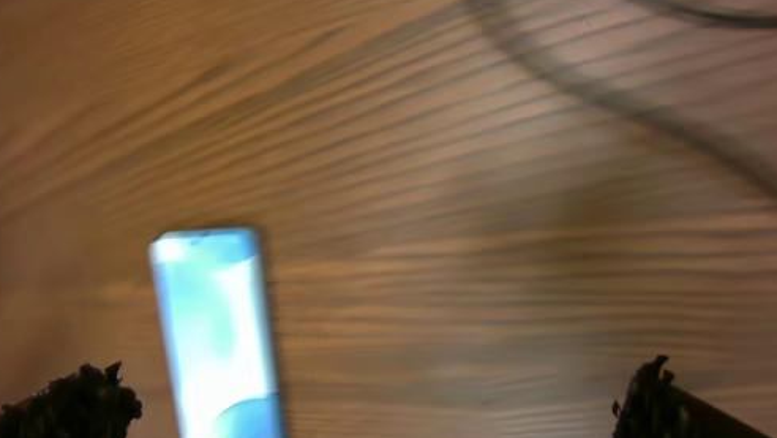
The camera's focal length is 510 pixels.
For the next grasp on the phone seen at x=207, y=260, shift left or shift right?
left

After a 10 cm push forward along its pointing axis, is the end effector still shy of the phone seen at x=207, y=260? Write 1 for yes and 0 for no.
1

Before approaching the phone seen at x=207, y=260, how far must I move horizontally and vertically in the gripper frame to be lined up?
left 10.2 cm, then down 8.3 cm

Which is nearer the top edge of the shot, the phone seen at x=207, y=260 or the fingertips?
the phone seen at x=207, y=260

